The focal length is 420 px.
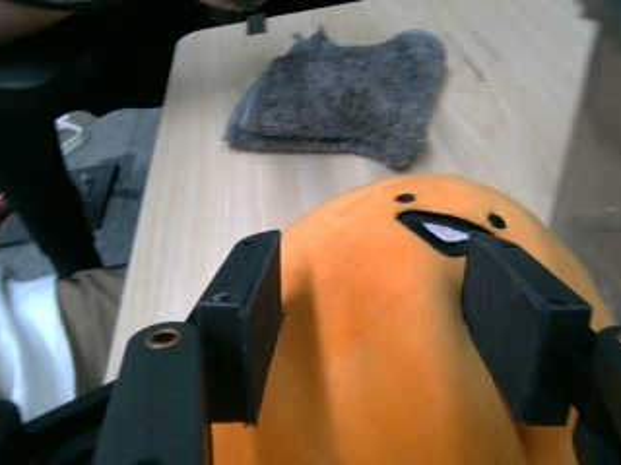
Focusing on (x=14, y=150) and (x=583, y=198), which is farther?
(x=14, y=150)

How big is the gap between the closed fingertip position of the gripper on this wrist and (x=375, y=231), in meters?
0.029

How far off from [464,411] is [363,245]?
0.061 metres

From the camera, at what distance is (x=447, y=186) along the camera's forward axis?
162 mm

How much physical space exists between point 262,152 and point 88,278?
7.44 inches

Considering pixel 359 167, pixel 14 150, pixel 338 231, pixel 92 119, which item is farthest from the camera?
pixel 92 119

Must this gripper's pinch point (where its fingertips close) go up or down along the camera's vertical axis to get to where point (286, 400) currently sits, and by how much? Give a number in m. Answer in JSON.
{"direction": "down", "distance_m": 0.034}

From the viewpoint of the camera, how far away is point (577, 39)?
347mm

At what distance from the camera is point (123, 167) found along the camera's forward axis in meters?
1.456

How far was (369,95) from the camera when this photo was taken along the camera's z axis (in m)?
0.266

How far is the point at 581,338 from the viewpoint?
6.8 centimetres

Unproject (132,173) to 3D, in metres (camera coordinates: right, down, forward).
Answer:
(-0.587, -0.196, 1.426)

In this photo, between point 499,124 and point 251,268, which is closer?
point 251,268

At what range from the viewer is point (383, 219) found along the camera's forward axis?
0.481 ft

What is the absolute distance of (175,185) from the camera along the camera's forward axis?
0.974 feet

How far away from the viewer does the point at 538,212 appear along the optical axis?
23.3cm

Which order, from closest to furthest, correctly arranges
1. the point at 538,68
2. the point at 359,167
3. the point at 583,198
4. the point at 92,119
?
the point at 583,198
the point at 359,167
the point at 538,68
the point at 92,119

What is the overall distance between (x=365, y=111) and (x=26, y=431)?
245 millimetres

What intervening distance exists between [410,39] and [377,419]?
0.309 meters

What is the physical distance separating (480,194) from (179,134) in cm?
25.4

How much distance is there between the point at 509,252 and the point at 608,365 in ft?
0.108

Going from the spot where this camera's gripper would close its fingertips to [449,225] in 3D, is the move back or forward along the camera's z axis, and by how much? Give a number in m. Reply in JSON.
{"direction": "forward", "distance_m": 0.028}

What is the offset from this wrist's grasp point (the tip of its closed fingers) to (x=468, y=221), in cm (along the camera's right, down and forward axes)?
(3.9, -1.0, 2.9)

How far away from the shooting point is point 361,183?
27.0 cm

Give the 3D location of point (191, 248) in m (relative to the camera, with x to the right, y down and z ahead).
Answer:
(-0.071, 0.010, 0.255)

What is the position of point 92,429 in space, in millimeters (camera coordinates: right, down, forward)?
(-34, 31, 68)

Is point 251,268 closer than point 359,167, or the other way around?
point 251,268
